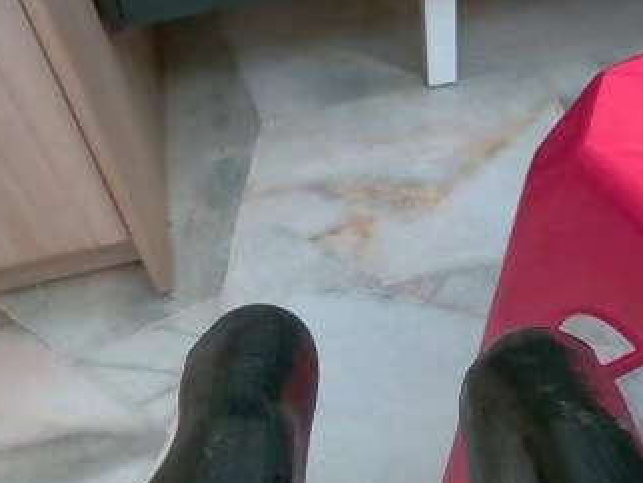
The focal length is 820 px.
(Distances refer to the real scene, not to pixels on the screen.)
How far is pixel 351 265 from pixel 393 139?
19.6 centimetres

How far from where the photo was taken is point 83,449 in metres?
0.75

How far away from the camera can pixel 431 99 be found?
1021 mm

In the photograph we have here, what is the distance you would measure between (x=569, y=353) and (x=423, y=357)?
2.264ft

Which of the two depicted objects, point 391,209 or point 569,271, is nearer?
point 569,271

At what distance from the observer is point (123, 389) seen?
2.593ft

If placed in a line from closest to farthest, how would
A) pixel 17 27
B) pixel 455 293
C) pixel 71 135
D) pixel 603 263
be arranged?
pixel 603 263 → pixel 17 27 → pixel 71 135 → pixel 455 293

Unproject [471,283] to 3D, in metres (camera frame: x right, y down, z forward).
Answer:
(0.151, 0.042, 0.823)

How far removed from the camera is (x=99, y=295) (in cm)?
87.6

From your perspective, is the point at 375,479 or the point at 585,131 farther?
the point at 375,479

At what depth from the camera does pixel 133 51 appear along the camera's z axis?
93.3 cm

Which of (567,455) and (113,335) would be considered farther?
(113,335)

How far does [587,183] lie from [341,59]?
821 mm

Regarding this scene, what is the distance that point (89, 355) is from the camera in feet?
2.71

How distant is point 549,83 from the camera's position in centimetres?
100.9

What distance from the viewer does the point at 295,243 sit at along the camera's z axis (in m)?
0.89

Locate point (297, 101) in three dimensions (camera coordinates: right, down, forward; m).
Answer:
(-0.030, -0.175, 1.054)

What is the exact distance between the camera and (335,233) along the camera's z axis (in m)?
0.89

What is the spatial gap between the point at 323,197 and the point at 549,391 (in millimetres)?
854

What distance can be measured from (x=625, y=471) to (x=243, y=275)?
810 millimetres

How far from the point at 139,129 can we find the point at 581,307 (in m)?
0.63

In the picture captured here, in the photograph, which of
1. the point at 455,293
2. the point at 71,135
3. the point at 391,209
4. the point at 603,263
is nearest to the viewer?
the point at 603,263

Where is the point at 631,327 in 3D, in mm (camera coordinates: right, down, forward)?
(118, 33, 307)
